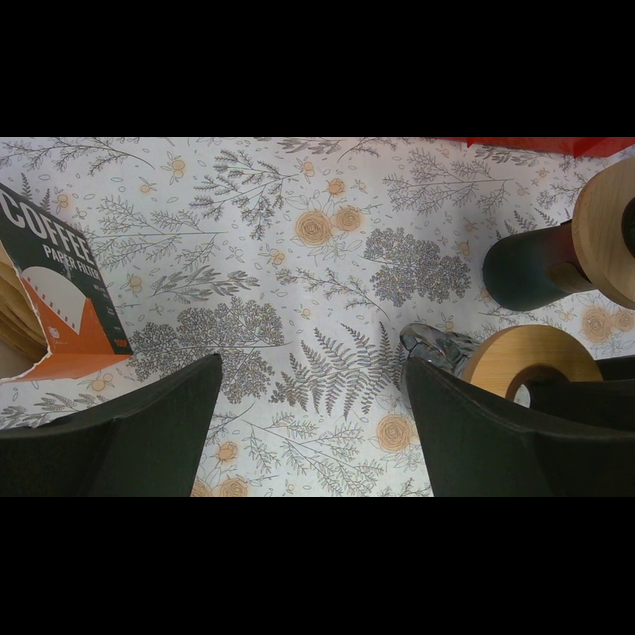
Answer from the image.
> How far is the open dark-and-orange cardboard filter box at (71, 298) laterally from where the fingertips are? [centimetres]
left by 18.6 cm
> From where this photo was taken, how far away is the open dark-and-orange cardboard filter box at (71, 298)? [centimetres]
around 24.2 cm
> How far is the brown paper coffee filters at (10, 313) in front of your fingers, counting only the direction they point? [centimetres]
around 6.5 cm
